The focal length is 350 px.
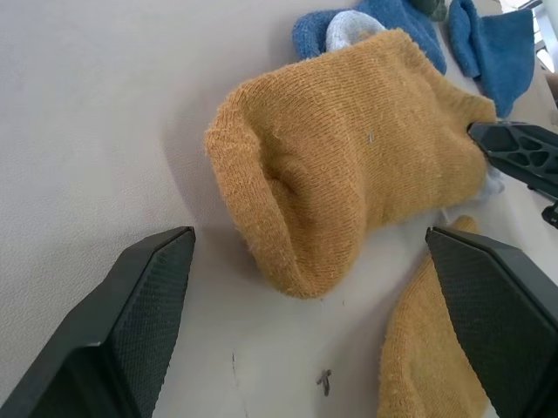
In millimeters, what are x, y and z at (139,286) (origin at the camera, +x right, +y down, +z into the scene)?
(-27, 14, 65)

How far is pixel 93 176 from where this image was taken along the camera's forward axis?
0.091m

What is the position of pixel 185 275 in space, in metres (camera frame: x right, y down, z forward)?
(-0.025, 0.017, 0.092)

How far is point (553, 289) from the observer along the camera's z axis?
0.207 ft

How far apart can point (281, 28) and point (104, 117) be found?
0.304 ft

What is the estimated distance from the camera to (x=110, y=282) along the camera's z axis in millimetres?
66

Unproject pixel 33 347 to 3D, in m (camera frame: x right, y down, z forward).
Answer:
(-0.054, 0.030, 0.074)

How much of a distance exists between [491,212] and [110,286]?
26.0cm

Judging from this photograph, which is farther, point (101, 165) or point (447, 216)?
point (447, 216)

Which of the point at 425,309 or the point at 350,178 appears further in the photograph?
the point at 425,309

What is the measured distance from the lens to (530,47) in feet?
0.979

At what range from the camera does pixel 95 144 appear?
94 mm

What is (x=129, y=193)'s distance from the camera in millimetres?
96

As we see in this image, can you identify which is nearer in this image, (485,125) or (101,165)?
(101,165)

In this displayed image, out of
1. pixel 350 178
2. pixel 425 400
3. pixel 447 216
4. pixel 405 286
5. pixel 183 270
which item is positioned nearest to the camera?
pixel 183 270

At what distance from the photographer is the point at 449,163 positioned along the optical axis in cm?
16.3

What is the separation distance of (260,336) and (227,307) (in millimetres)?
15

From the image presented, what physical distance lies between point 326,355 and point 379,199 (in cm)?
6.2

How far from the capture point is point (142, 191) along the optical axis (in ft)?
0.321

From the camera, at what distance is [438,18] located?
0.271 m

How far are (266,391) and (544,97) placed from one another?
0.515 m

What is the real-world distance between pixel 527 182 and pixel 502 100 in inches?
6.74

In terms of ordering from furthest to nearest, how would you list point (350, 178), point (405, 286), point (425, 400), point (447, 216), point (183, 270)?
point (447, 216), point (405, 286), point (425, 400), point (350, 178), point (183, 270)
